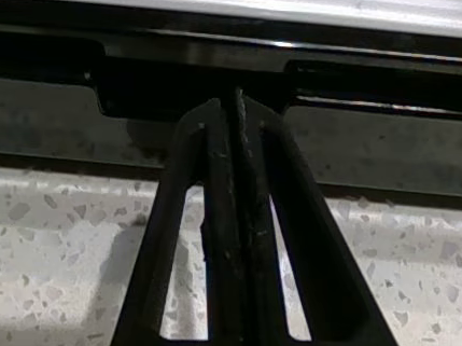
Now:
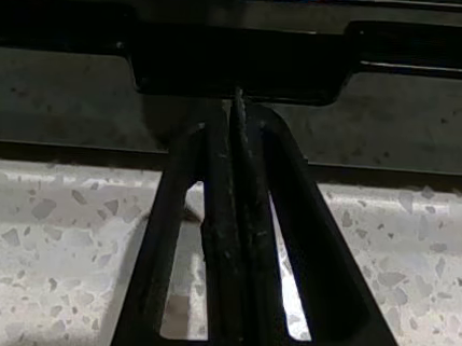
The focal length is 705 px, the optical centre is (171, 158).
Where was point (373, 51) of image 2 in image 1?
[307, 87]
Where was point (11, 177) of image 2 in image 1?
out of view
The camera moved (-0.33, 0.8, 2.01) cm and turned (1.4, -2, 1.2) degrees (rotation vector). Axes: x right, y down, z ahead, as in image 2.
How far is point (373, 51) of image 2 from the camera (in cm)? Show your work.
In image 1: (307, 87)
Lens distortion: small
Without the rotation = (307, 87) rotated by (-1.4, 2, -1.2) degrees = (331, 101)
Shift in y = 101 - 51 = 50 px
Pixels from centre = 101 - 158 = -57 px
Depth = (focal length * move down - pixels from centre * move ahead) / shift = (705 * 0.8 - (-57) * 2.01) / 50 = (564 - (-114.57)) / 50 = 678.57 / 50 = 13.6 cm
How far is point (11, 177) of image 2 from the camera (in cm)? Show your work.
In image 1: out of view, so can't triangulate
Depth ≈ 18.2 cm
